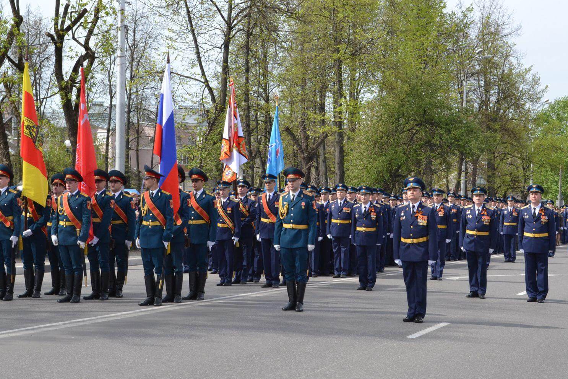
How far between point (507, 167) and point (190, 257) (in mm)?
38728

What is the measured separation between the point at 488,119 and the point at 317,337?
122 ft

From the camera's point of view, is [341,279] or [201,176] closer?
[201,176]

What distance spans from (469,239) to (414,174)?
19.2 m

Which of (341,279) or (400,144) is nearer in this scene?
(341,279)

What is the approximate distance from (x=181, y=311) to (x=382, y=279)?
6992 mm

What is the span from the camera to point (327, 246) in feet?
54.8

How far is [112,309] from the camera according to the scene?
31.8 feet

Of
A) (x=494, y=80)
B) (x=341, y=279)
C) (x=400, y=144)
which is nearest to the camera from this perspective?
(x=341, y=279)

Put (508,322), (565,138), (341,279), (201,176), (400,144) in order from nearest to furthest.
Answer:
(508,322), (201,176), (341,279), (400,144), (565,138)

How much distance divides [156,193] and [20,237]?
2365 mm

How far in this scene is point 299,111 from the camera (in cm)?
3154

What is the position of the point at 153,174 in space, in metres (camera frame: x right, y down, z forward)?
(-1.99, -0.23, 10.39)

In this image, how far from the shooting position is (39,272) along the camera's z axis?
11021 mm

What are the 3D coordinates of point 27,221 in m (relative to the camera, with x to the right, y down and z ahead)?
(-4.16, 0.51, 10.93)

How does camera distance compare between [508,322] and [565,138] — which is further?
[565,138]

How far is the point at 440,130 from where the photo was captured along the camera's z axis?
29.0 m

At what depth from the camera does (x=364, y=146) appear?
97.1 feet

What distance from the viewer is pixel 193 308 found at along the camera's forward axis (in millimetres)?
9886

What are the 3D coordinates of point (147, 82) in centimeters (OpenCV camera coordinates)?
(-511, -402, 2546)

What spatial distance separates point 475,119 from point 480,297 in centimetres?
2541

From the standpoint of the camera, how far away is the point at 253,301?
10.8m

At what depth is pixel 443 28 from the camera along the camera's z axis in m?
37.5
